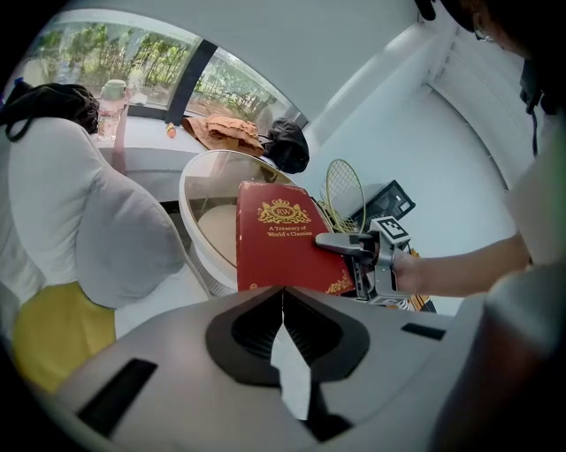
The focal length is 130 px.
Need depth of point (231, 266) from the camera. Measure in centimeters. 20.2 cm
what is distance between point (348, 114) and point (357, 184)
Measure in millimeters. 1074 mm
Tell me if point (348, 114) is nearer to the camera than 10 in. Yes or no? No
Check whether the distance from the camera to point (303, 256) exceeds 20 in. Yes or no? No
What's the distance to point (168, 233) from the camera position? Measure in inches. 9.0 in
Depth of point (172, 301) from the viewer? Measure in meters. 0.215 m
